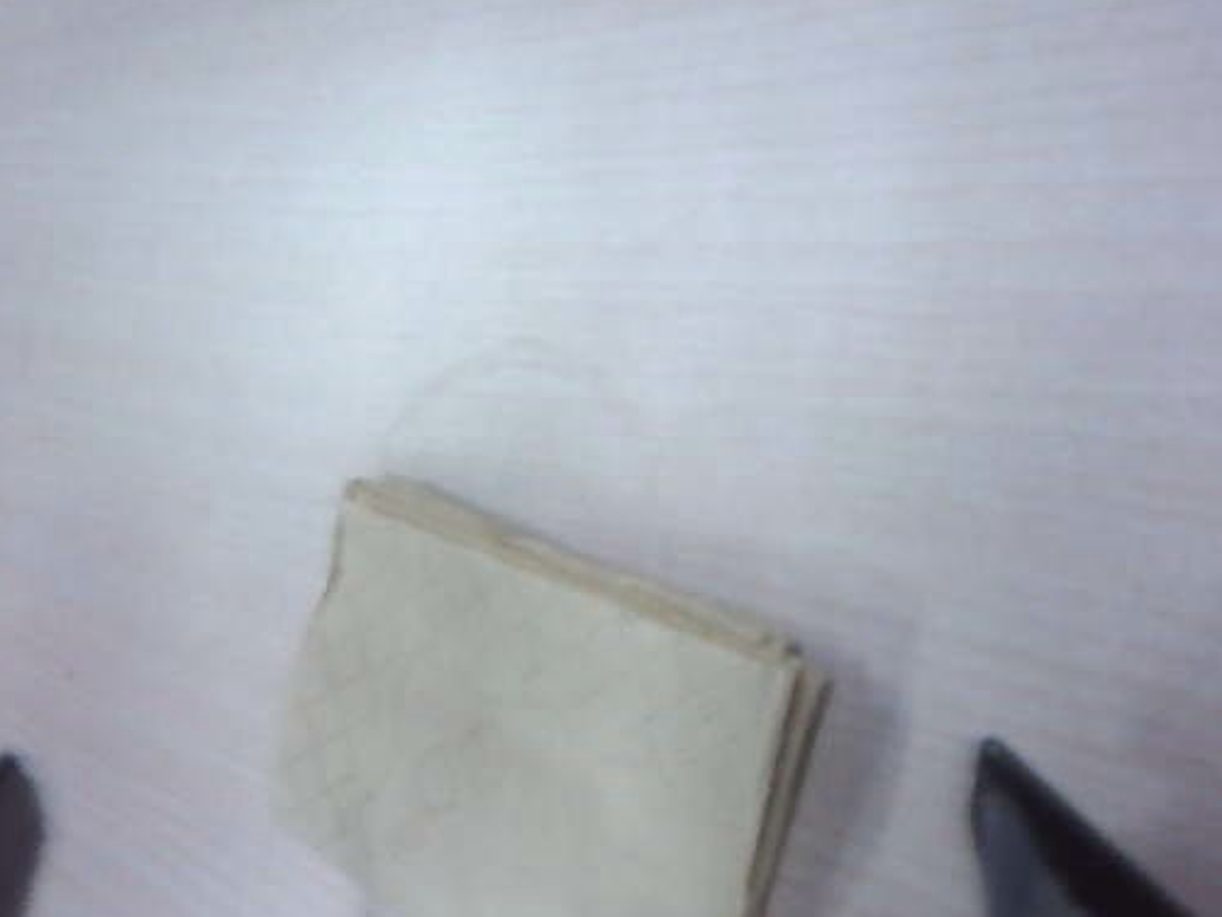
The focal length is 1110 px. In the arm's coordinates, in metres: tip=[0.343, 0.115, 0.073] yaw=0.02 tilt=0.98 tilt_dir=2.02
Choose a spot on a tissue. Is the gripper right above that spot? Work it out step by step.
Tissue: at (554, 732)
Going straight down, the gripper lands at: (706, 751)
Offset right in the image ≈ -0.021 m
Offset up in the image ≈ 0.001 m
Image right, in the arm's axes = (cos(yaw), sin(yaw)) = (cos(0.02), sin(0.02)) = (1.000, 0.020)
Image up, in the arm's axes = (-sin(yaw), cos(yaw)) = (-0.020, 1.000)
Move = offset right · image right + offset up · image up = -0.021 · (1.000, 0.020) + 0.001 · (-0.020, 1.000) = (-0.021, 0.001) m
New position = tip + move = (0.343, 0.115) + (-0.021, 0.001) = (0.322, 0.116) m
Length of the move = √((-0.021)² + 0.001²) = 0.021 m
Lined up (within 0.02 m)? 0.021 ≥ 0.02, so no
